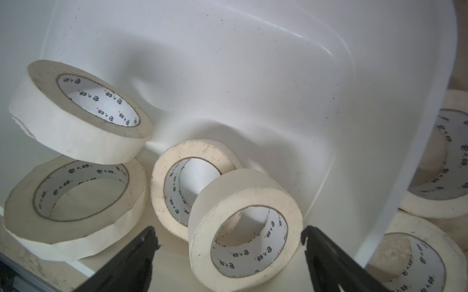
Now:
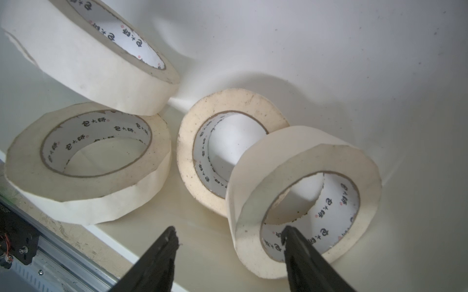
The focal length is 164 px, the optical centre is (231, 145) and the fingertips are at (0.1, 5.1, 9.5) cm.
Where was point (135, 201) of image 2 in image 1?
[113, 237]
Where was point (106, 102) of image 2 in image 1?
[87, 159]
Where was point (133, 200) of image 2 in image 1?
[112, 236]
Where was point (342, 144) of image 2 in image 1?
[263, 185]
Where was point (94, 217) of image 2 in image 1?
[77, 254]
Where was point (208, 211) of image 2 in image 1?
[178, 239]
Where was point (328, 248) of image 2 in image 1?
[270, 263]
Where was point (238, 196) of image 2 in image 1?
[192, 228]
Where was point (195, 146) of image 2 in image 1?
[166, 185]
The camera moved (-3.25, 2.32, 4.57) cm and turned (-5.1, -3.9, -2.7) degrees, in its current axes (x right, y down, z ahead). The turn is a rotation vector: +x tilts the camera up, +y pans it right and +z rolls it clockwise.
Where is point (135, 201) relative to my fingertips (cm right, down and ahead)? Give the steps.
In image 1: (113, 237)
Lens distortion: small
Without the rotation = (113, 237) rotated by (5.1, 3.9, 2.7) degrees = (130, 210)
Parallax in y = 210 - 201 = 9 px, too small to triangulate
Depth by eye ≈ 14.3 cm
Right of the camera ≈ -8.4 cm
Down from the camera ≈ 4.6 cm
Offset = (right, down, depth) - fingertips = (-8.4, 4.6, 14.3) - (0.1, 5.1, 9.5) = (-8.5, -0.5, 4.8) cm
Would the fingertips close on that exact spot? no
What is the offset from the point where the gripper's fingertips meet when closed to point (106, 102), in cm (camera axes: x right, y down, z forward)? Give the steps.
In image 1: (87, 159)
Lens distortion: small, but non-square pixels can throw off triangulation
Depth by eye ≈ 12.0 cm
Right of the camera ≈ -9.2 cm
Down from the camera ≈ -2.9 cm
Offset = (right, down, depth) - fingertips = (-9.2, -2.9, 12.0) - (0.1, 5.1, 9.5) = (-9.3, -8.0, 2.5) cm
Would the fingertips close on that exact spot? no
